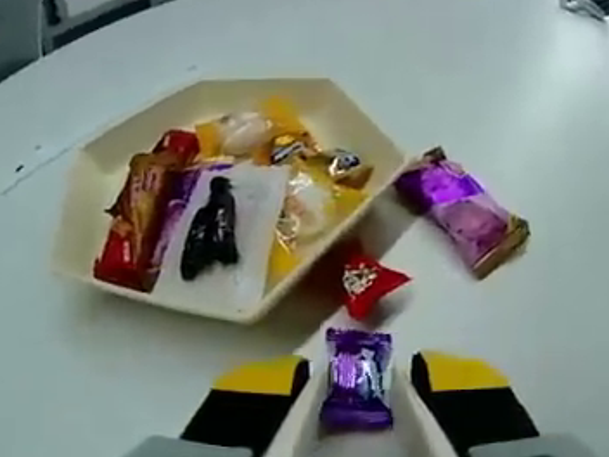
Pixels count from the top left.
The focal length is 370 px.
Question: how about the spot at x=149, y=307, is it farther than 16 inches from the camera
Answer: No.

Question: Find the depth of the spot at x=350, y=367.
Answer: The camera is separated from the spot at x=350, y=367 by 12.8 centimetres.

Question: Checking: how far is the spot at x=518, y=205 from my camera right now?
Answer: The spot at x=518, y=205 has a depth from the camera of 19.6 centimetres.

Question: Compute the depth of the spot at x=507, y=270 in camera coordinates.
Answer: The distance between the lens and the spot at x=507, y=270 is 16.6 centimetres.

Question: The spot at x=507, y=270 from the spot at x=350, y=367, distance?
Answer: The estimated distance from the spot at x=350, y=367 to the spot at x=507, y=270 is 9.9 centimetres.

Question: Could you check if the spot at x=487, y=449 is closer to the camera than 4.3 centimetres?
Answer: No.

